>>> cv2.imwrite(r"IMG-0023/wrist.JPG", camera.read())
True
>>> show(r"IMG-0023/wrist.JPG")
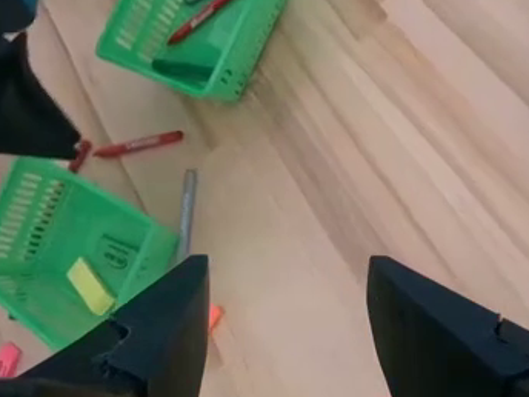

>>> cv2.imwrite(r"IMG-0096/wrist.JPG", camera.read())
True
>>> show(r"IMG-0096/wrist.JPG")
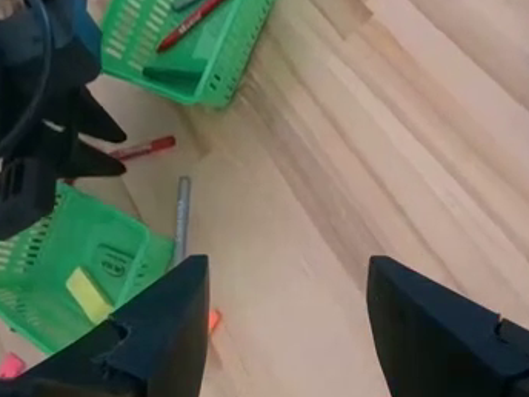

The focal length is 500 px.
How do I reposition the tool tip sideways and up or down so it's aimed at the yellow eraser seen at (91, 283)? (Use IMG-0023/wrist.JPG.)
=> Left: 13.4 cm, then down: 15.6 cm.
